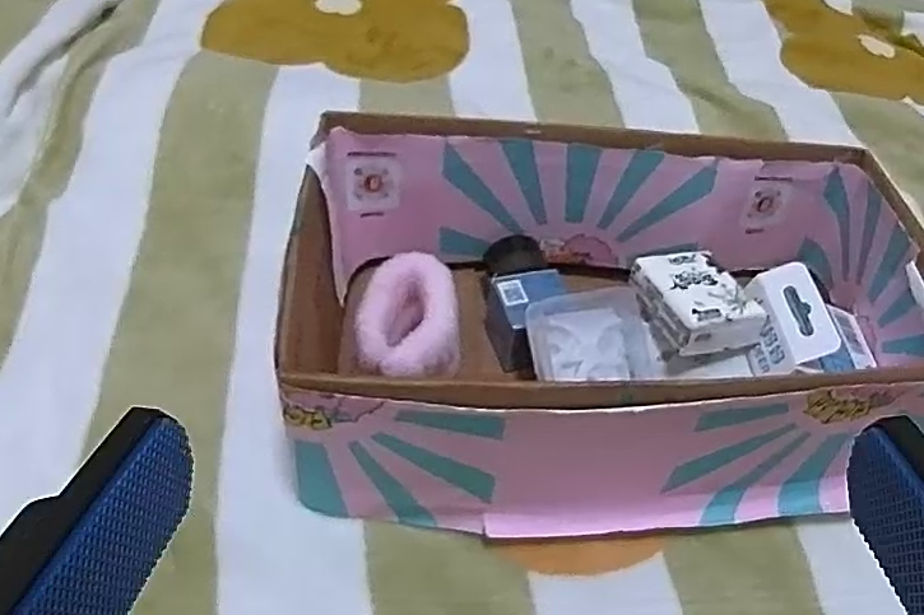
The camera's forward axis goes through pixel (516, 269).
Q1. What translation vector, in cm, points from the camera to the dark-capped bottle? Axes: x right, y up, z backward.
A1. (-0.3, -3.6, -42.8)

Q2. What are the coordinates, in cm, of the blue-and-white card pack in a camera-centered frame with axes x right, y up, z backward?
A2. (14.6, -6.2, -36.8)

Q3. I need the 3D location of the pink scrunchie in the camera's coordinate frame (x right, y up, z backward). What is it in cm?
A3. (-5.5, -5.8, -36.7)

